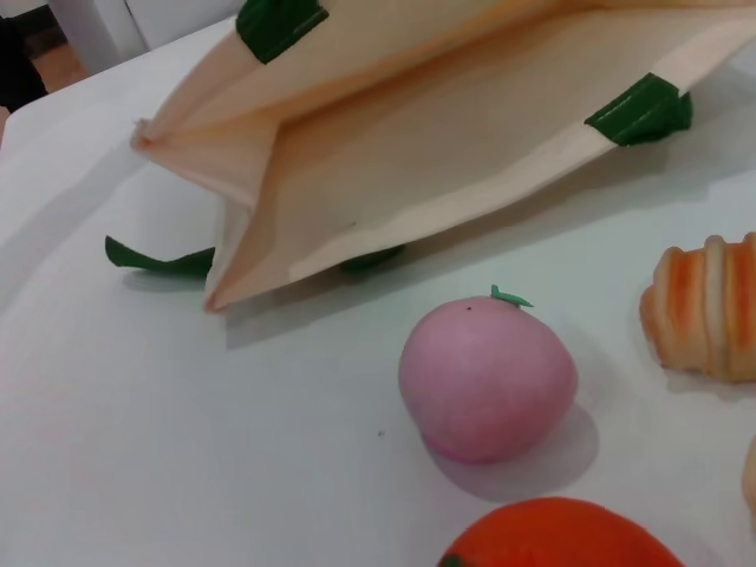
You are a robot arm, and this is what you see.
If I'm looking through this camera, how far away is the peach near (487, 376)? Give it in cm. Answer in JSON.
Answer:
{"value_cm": 25.4}
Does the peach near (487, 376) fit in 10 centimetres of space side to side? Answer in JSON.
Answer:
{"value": true}
